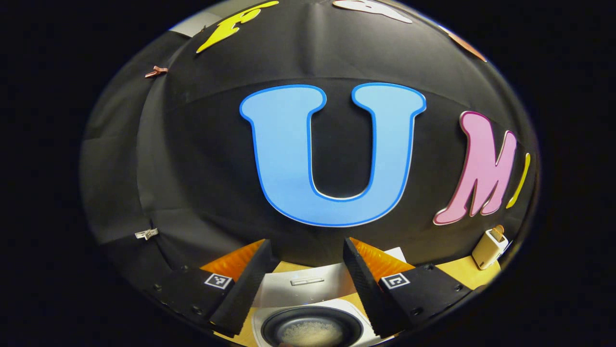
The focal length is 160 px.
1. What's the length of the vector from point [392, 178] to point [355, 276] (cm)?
approximately 20.8 cm
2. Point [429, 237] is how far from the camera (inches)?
approximately 11.5 in
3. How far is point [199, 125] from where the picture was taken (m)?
approximately 0.291 m
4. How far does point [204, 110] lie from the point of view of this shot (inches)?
approximately 10.8 in
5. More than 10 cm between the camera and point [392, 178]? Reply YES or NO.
YES
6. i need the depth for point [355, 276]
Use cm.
approximately 9.7 cm
